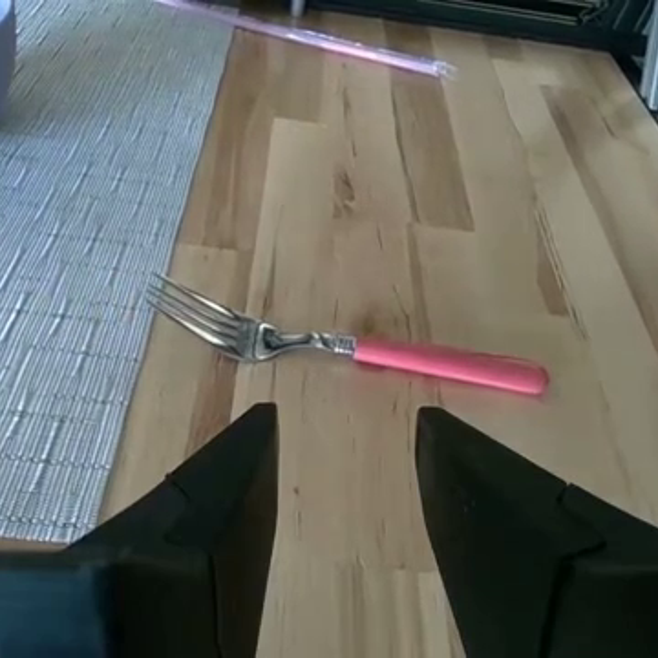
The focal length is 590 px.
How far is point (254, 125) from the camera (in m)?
0.414
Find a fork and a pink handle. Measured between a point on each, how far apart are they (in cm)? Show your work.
Fork: pixel (240, 335), depth ≈ 28.8 cm
Pink handle: pixel (509, 373), depth ≈ 28.3 cm
Offset across the image ≈ 13.0 cm
Depth offset = 28.8 − 28.3 = 0.5 cm
Straight-line distance = √(offset across the image² + depth offset²) = √(13.0² + 0.5²) = 13.0 cm
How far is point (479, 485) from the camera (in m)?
0.079
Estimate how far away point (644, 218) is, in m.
0.399
